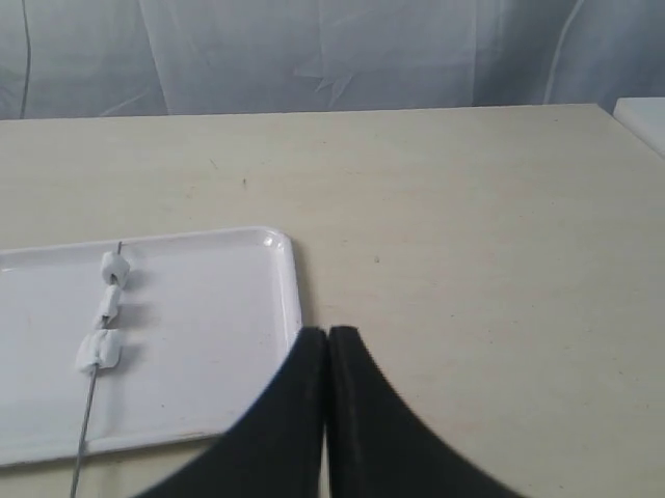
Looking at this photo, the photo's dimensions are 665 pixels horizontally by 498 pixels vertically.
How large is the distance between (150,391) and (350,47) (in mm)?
549

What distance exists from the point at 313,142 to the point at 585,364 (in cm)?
36.6

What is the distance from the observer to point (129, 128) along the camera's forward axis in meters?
0.628

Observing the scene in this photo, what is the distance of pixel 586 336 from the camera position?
34.1cm

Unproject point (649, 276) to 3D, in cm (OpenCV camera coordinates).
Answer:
(23.9, 3.6, 38.7)

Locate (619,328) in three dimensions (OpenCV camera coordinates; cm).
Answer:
(19.3, 6.7, 34.6)

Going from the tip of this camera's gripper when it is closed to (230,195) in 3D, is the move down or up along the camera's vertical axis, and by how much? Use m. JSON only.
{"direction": "up", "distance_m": 0.063}

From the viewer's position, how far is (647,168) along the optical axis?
0.516 metres

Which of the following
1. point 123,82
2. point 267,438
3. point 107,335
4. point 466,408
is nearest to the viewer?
point 267,438

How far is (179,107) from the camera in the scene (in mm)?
774

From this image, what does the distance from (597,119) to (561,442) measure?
453mm

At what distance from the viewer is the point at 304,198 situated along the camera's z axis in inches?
19.24

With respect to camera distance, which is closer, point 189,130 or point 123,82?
point 189,130

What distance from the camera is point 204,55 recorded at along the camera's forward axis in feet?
2.376

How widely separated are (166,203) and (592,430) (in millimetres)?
386

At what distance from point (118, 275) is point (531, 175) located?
39.0 centimetres

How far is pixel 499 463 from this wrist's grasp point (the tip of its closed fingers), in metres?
0.197

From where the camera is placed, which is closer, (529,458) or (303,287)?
(529,458)

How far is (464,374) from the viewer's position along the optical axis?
318 mm

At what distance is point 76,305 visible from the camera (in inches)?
14.74

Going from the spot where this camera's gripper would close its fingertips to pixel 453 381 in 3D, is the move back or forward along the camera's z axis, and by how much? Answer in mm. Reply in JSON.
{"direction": "forward", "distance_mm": 194}

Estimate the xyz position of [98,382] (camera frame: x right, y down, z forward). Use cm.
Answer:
(-14.3, 9.5, 31.8)

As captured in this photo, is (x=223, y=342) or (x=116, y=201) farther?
(x=116, y=201)

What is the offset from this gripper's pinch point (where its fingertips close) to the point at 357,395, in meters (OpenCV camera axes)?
(0.005, -0.004, -0.035)

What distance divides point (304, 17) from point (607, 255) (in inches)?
19.08

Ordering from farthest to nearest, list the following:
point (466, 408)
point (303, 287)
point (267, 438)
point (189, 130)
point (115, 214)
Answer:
point (189, 130) → point (115, 214) → point (303, 287) → point (466, 408) → point (267, 438)

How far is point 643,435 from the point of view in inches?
11.11
